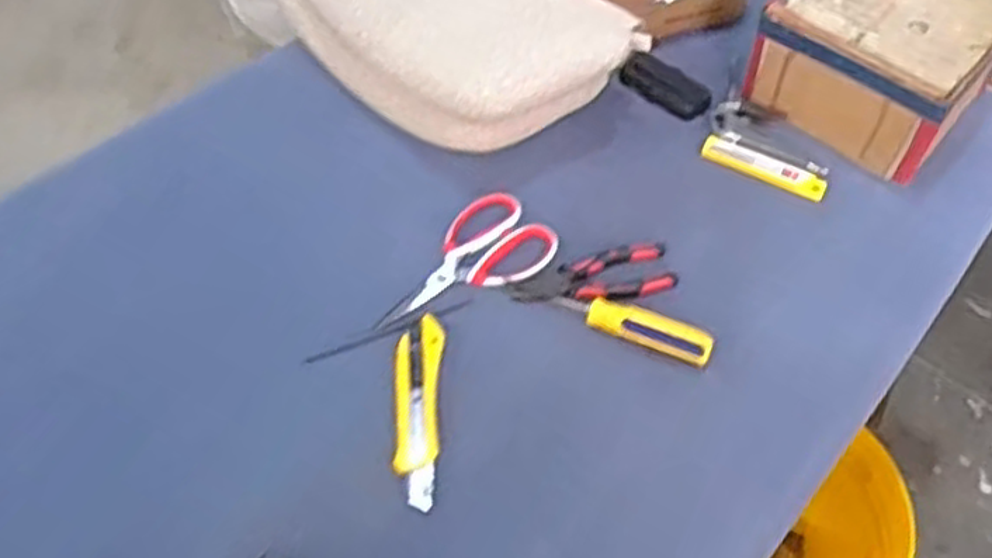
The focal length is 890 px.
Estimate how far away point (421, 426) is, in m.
0.741
